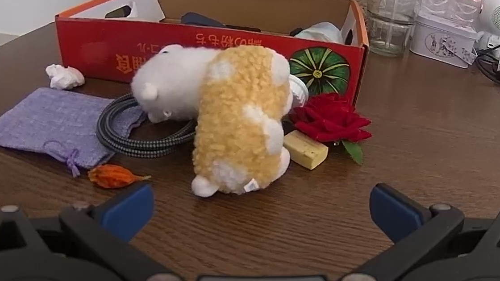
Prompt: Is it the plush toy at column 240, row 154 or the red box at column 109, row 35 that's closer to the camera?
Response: the plush toy

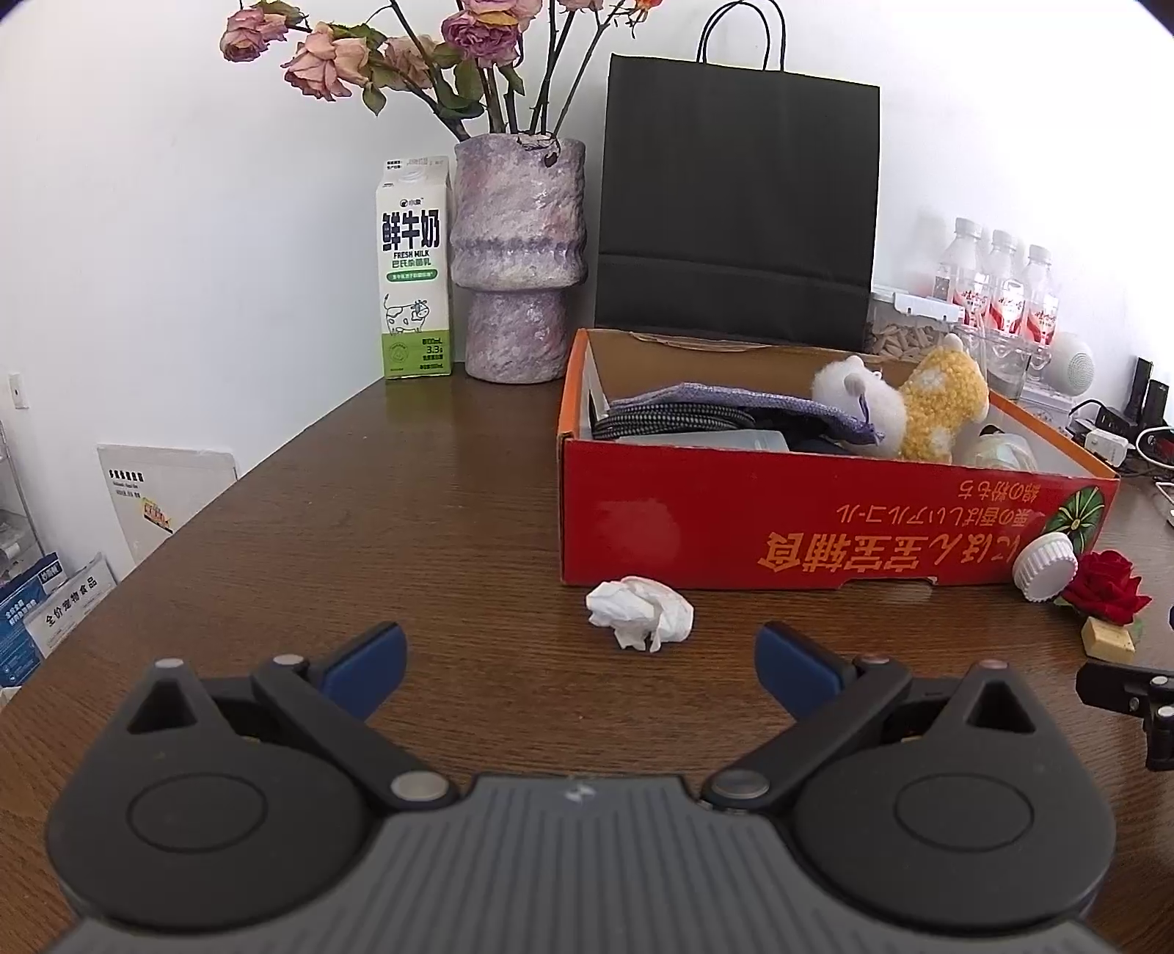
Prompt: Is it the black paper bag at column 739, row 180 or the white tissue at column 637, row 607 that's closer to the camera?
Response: the white tissue

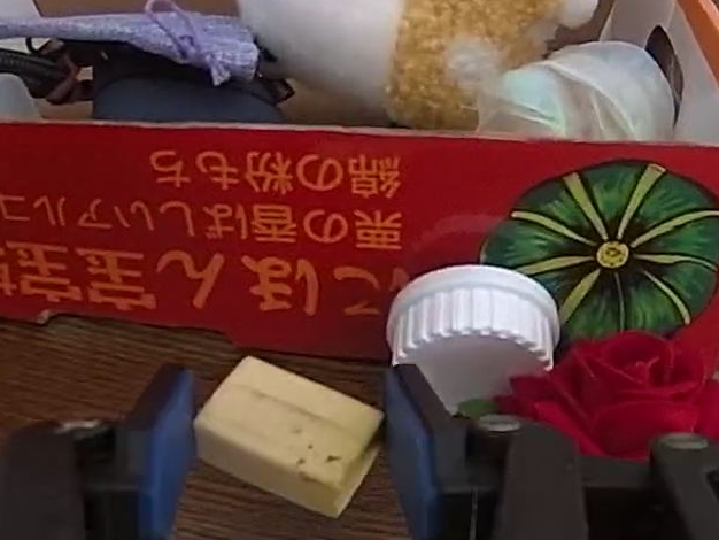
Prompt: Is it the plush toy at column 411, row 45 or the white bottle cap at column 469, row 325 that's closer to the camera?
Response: the white bottle cap

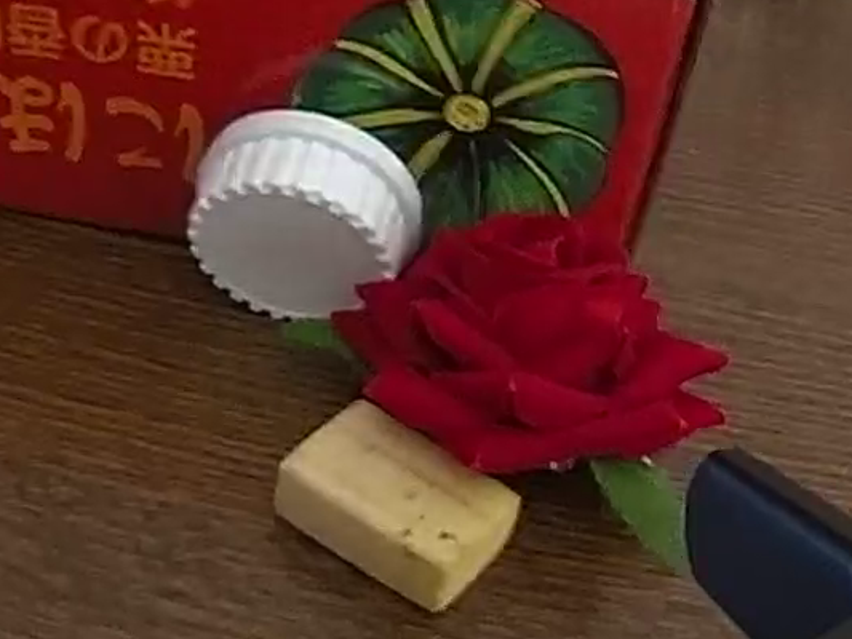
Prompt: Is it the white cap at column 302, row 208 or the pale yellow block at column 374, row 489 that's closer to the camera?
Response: the pale yellow block

